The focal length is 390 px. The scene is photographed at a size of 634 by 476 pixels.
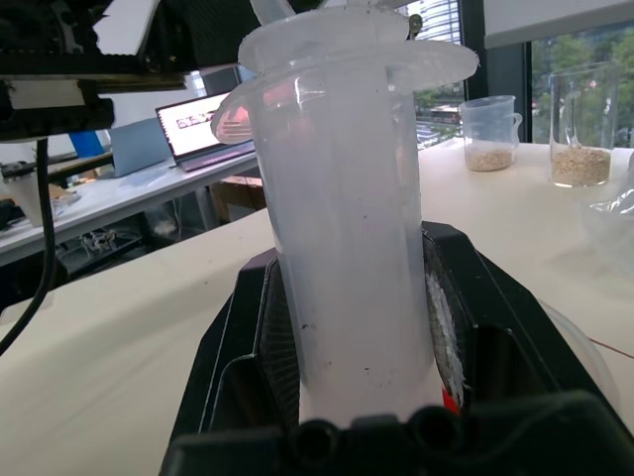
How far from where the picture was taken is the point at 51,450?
0.237 meters

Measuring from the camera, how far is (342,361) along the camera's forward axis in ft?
0.271

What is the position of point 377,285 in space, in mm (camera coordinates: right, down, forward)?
(13, 9, 77)

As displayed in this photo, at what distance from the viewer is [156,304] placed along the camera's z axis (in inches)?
15.69

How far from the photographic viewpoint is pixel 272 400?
64 mm

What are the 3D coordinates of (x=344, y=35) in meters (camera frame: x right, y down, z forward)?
(0.006, -0.037, 0.072)

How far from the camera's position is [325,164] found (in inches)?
2.87

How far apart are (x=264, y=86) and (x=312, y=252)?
33mm

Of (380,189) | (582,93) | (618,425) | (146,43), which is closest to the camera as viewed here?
(618,425)

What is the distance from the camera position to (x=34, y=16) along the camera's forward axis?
111 millimetres

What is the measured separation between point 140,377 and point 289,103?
279mm

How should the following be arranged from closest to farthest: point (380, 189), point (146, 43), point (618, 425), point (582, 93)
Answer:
point (618, 425), point (380, 189), point (146, 43), point (582, 93)

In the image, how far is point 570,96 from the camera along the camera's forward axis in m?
0.414

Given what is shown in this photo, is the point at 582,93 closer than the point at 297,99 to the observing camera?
No

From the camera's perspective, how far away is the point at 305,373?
87 millimetres

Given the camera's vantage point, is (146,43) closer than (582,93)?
Yes

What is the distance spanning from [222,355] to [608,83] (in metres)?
0.489

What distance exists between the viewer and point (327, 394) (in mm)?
86

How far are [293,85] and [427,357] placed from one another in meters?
0.064

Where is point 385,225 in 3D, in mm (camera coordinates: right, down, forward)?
(14, -2, 76)

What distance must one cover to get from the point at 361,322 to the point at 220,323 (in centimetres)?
2.8

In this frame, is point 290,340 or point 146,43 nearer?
point 290,340
